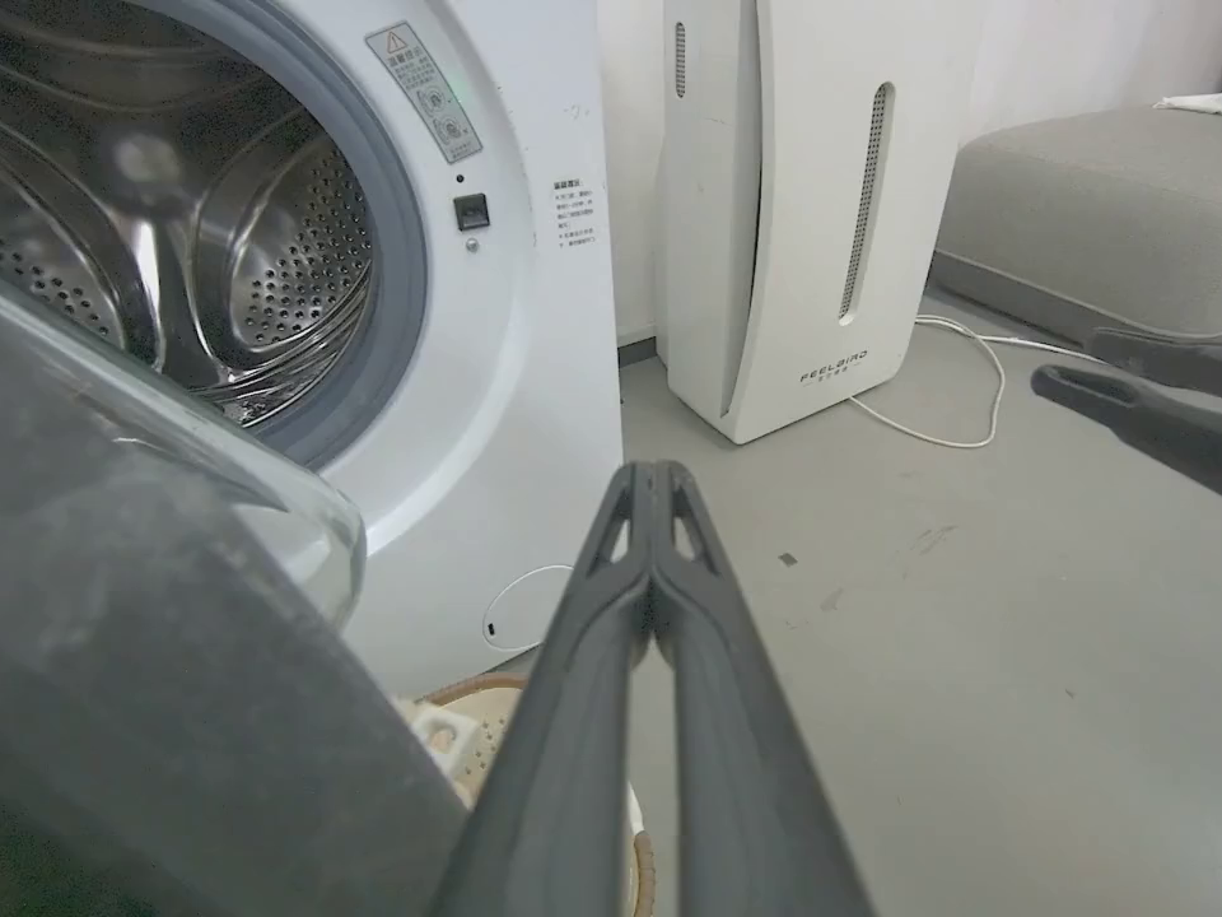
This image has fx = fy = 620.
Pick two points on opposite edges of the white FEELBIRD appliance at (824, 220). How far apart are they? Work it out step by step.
True span ≈ 40.8 cm
Edge pixels: (662, 216), (938, 224)
Span in the image = sqrt((938 - 662)^2 + (224 - 216)^2) = 276 px
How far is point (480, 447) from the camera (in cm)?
50.4
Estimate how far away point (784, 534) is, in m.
0.844
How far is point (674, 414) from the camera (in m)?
1.076
